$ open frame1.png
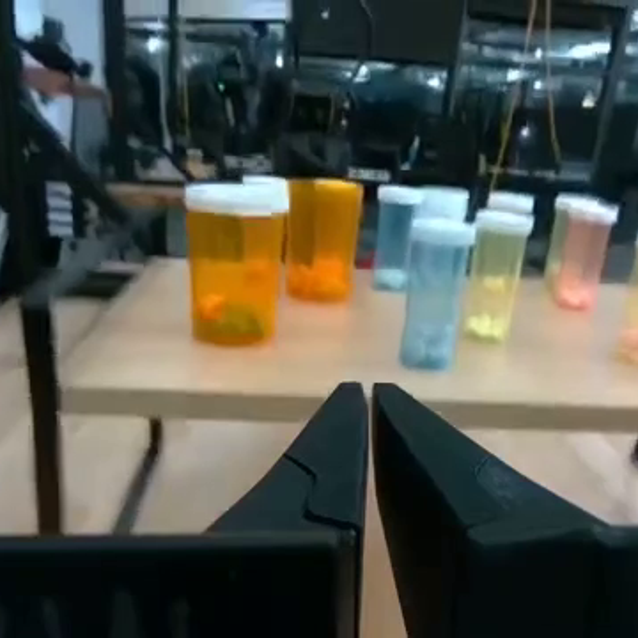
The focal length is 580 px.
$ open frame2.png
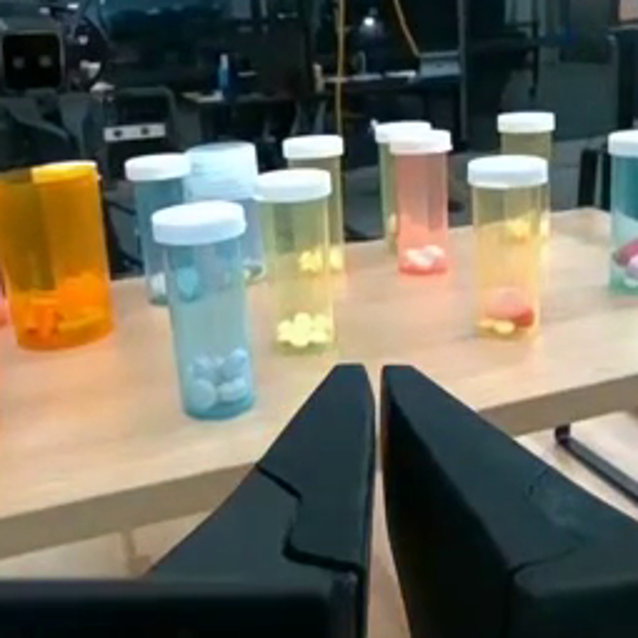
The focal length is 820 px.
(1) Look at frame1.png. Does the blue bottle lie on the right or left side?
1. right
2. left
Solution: 1
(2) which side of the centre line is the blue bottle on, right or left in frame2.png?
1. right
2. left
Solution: 2
